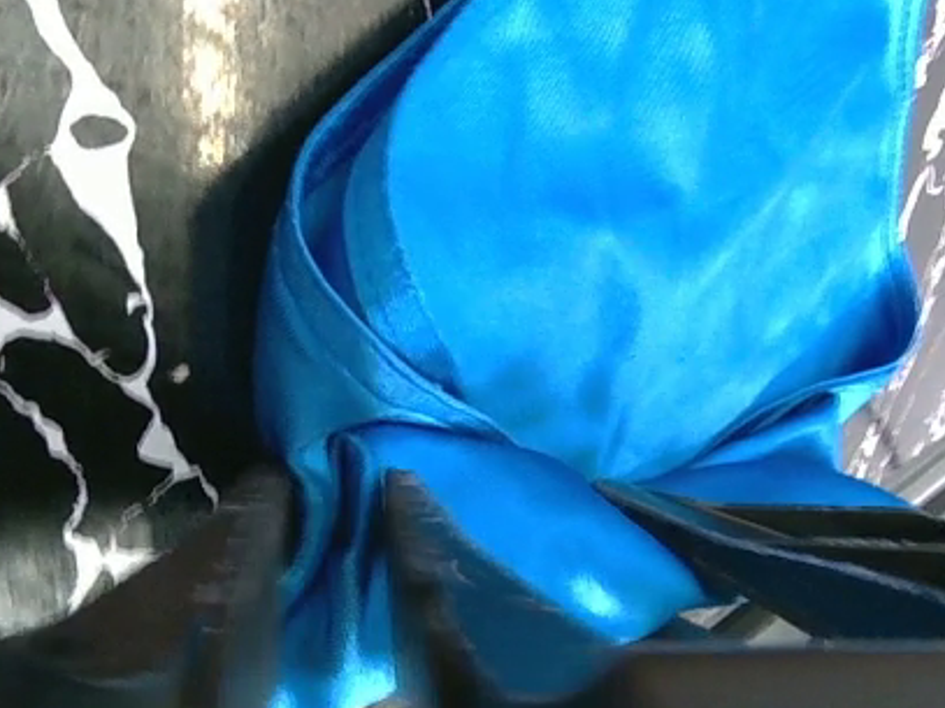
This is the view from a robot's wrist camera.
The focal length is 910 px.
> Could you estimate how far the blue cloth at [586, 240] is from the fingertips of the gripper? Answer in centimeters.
7.1 cm.
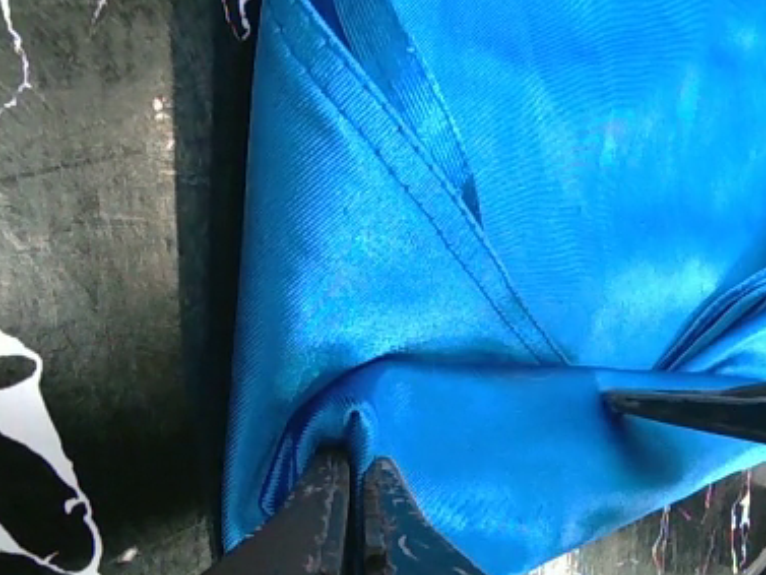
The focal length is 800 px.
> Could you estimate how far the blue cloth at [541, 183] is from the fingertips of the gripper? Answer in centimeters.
8.3 cm.
